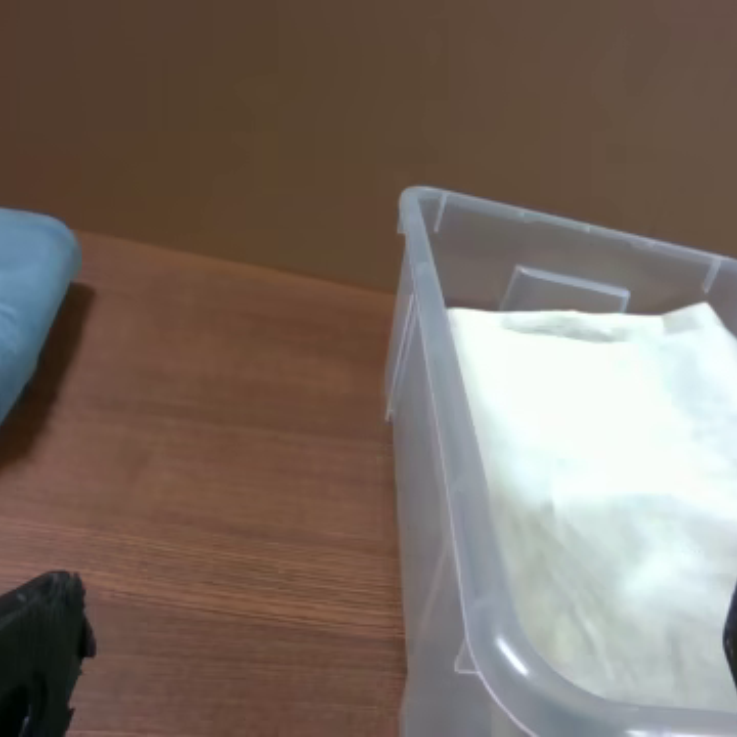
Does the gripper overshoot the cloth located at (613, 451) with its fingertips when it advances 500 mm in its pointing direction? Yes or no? Yes.
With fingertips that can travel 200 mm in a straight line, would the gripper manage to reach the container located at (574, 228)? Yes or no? No.
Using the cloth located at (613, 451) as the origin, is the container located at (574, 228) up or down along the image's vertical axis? up
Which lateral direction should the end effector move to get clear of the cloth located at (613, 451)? left
